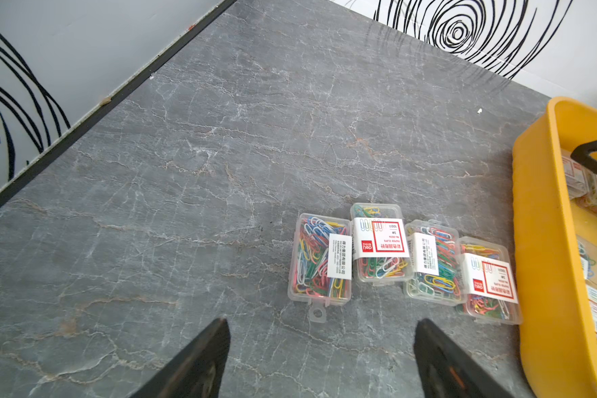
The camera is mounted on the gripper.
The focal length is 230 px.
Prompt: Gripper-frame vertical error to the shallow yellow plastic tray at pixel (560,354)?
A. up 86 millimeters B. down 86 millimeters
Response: B. down 86 millimeters

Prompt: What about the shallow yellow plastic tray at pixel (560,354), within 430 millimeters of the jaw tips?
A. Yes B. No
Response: A. Yes

